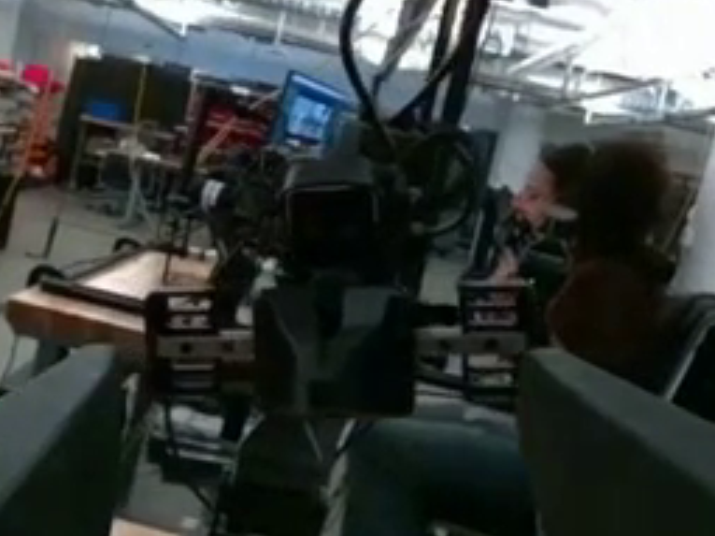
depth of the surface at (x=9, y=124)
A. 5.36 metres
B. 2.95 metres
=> A
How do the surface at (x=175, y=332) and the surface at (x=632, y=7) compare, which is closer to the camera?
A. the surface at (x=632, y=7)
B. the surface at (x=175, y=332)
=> B
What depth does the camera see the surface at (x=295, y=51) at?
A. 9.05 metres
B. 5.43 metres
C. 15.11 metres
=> B
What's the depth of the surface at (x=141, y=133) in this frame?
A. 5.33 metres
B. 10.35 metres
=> A
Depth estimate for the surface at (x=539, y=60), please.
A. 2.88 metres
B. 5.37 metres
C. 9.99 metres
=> B
